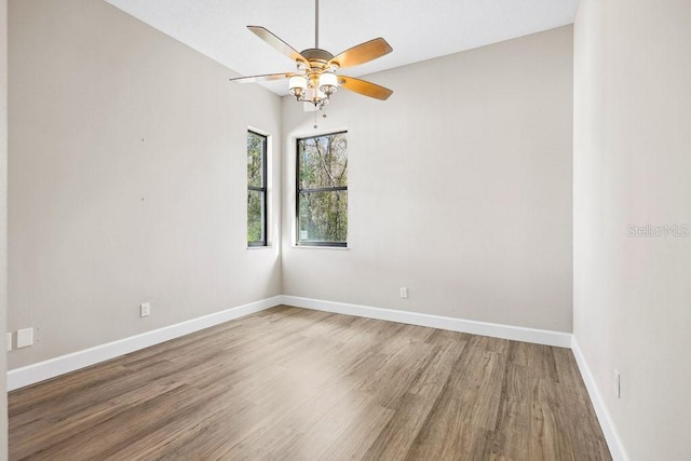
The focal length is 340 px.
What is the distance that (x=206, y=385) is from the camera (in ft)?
7.89

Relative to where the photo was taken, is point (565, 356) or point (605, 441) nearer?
point (605, 441)

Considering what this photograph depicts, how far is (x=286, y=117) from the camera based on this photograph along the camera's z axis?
4797 mm

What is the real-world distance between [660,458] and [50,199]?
368 centimetres

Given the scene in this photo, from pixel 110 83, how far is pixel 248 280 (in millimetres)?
2506

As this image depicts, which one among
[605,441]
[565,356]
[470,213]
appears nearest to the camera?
[605,441]

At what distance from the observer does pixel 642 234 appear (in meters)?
1.34

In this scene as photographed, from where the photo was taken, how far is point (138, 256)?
3.09 meters

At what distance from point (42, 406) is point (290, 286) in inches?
115

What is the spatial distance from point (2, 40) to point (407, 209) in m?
3.37

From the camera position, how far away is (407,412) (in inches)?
81.0

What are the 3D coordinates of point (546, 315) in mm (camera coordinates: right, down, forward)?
(1930, 818, 3223)

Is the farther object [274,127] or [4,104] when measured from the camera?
[274,127]

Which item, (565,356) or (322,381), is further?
(565,356)

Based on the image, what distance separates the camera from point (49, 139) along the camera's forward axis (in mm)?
2486

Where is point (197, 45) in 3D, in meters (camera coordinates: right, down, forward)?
(-1.55, -1.92, 3.50)

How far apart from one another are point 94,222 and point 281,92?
2.91 m

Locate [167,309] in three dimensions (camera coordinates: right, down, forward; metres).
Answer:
(-1.77, 0.79, 3.36)

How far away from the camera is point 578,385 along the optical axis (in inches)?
94.0

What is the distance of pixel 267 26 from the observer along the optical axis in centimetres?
316

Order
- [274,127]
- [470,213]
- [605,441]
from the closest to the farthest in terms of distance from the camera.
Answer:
[605,441]
[470,213]
[274,127]

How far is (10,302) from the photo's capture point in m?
2.30

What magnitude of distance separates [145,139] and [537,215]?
12.4ft
